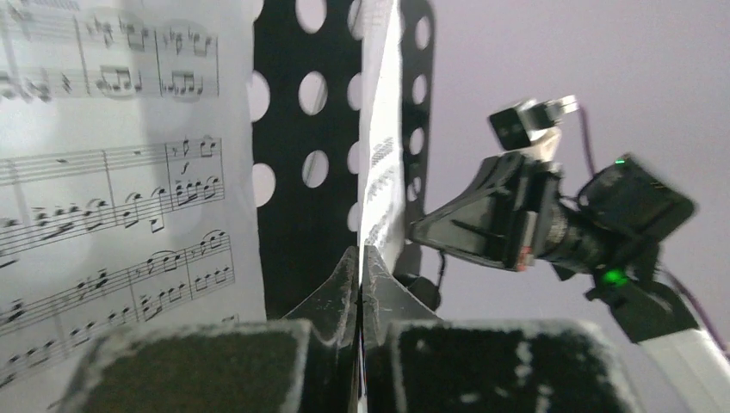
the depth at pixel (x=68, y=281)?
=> 12 cm or so.
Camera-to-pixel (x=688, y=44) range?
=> It's about 48 cm away.
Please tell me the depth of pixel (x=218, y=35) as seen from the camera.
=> It's 15 cm away.
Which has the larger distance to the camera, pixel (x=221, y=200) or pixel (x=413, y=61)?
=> Pixel (x=413, y=61) sits farther back.
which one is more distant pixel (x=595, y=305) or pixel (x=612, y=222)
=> Pixel (x=595, y=305), I'd say.
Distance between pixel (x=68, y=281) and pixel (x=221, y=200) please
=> Best guess: 6 cm.
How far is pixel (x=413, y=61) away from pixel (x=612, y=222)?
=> ~22 cm
